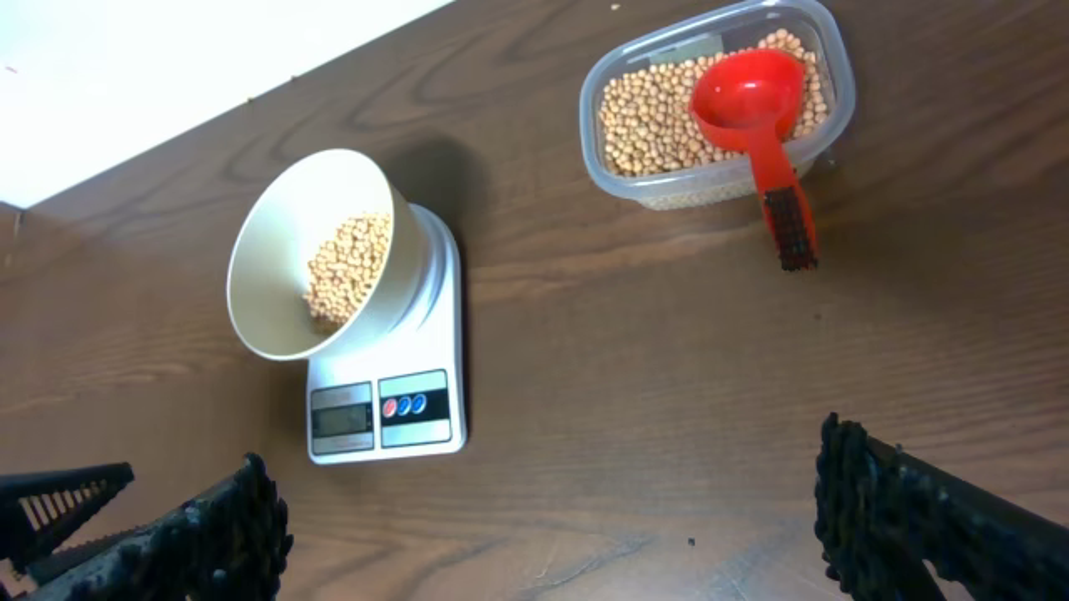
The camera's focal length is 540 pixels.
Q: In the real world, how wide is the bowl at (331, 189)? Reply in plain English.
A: The width of the bowl at (331, 189) is 16.4 cm.
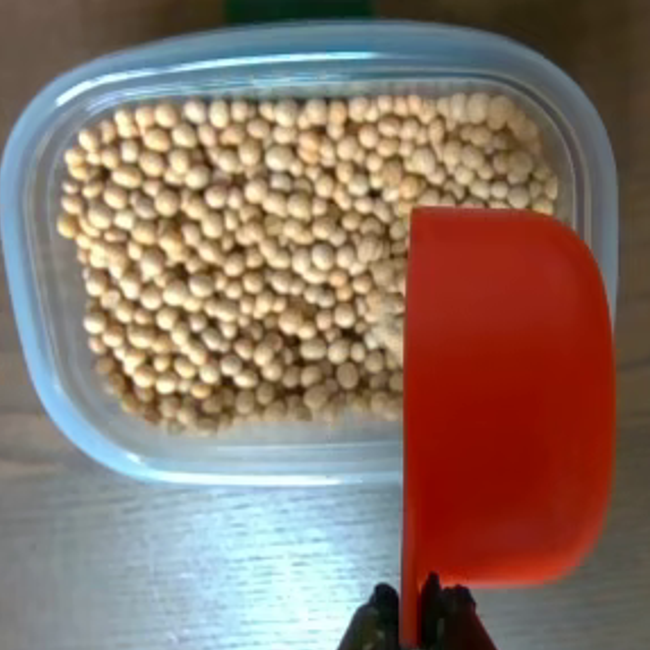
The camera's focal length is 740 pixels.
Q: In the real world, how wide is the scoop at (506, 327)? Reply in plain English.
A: The width of the scoop at (506, 327) is 2.9 cm.
